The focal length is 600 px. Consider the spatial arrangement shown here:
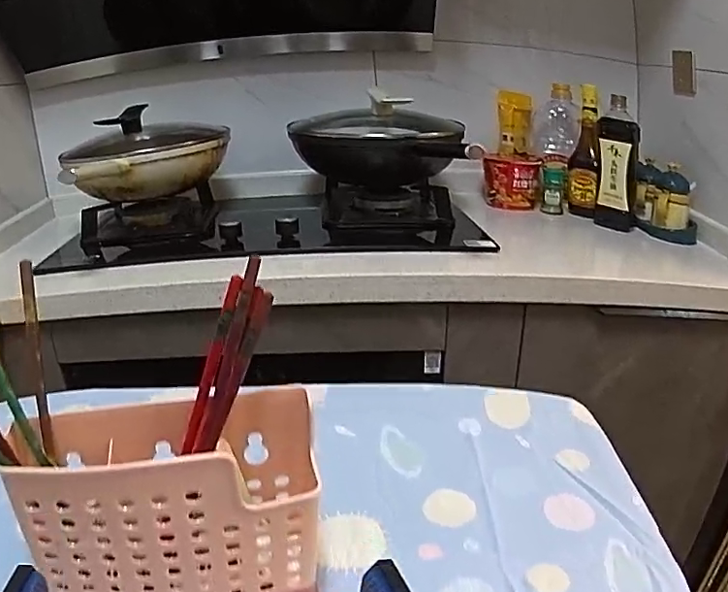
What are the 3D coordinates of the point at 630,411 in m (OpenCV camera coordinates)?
(0.468, 0.168, 0.955)

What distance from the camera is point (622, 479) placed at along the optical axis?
1.700 feet

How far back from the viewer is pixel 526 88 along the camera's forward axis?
1.332 m

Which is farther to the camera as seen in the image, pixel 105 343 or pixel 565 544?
pixel 105 343

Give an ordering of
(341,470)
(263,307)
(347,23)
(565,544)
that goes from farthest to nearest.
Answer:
(347,23) → (341,470) → (565,544) → (263,307)

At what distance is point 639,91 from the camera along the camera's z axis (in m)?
1.339

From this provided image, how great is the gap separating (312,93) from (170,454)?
43.02 inches

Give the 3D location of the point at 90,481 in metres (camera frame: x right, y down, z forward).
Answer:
(-0.142, 0.096, 0.280)

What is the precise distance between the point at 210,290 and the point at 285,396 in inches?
19.23

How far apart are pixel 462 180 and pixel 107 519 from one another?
1.209 metres

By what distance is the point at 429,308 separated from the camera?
86.3 centimetres

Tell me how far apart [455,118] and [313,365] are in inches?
29.57

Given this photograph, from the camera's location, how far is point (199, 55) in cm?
119.3

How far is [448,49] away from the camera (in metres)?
1.291

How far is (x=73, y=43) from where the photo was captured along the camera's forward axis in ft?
3.652

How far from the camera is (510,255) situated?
3.059 ft

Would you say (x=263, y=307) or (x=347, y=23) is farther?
(x=347, y=23)

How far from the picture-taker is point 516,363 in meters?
0.907

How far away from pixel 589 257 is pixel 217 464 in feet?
2.659

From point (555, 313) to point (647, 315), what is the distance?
166 mm

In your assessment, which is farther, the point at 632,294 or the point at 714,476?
the point at 714,476

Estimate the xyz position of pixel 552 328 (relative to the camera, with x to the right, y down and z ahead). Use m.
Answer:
(0.289, 0.038, 0.890)

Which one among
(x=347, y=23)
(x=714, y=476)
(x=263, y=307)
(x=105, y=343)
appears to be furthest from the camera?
(x=347, y=23)
